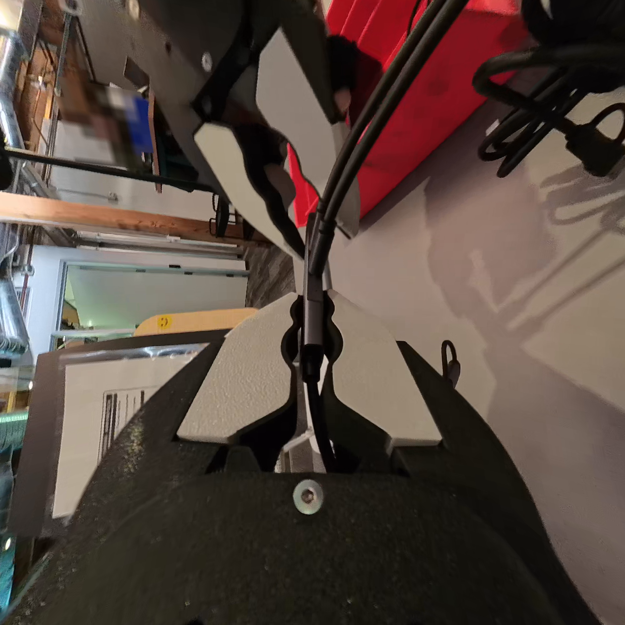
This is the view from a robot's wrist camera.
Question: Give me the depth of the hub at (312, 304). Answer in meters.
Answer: Maybe 0.110 meters.

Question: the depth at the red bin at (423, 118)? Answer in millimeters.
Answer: Roughly 256 millimeters from the viewpoint.

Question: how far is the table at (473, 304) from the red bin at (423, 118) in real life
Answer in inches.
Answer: It comes to 7.5 inches.

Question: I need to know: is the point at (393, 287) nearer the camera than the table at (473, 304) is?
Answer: Nope

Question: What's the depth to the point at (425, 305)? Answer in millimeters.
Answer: The depth is 316 millimeters.

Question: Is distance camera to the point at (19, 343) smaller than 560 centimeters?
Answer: Yep

